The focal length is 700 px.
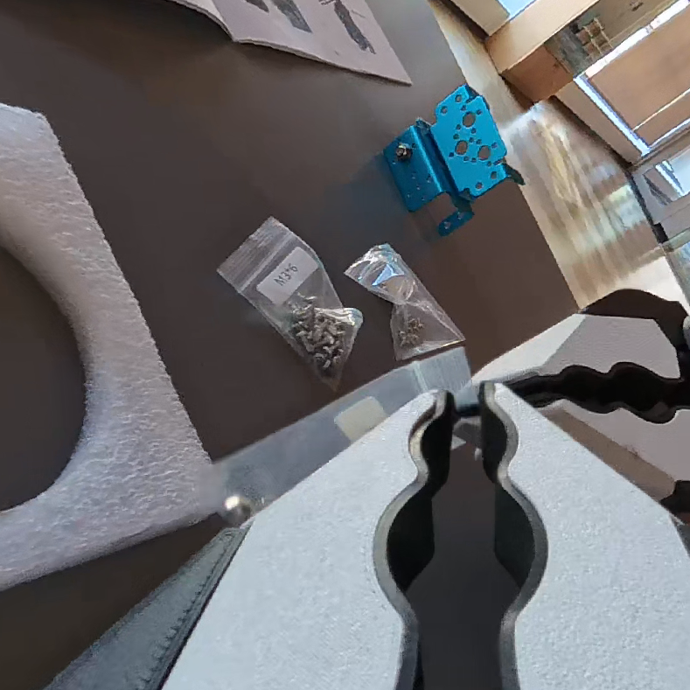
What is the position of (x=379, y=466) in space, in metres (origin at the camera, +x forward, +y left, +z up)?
(0.107, -0.006, -0.020)

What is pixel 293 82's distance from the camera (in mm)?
381

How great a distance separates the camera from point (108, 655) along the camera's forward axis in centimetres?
7.9

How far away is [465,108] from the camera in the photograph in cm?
41.2

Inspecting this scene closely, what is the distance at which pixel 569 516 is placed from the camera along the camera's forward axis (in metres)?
0.09

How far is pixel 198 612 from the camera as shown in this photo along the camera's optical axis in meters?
0.08

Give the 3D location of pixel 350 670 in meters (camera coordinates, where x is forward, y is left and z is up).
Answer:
(0.072, -0.001, -0.035)

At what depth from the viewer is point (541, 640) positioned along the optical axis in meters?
0.07

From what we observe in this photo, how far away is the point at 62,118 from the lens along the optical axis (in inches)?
9.58

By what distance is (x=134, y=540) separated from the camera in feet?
0.56

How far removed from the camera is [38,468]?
172mm
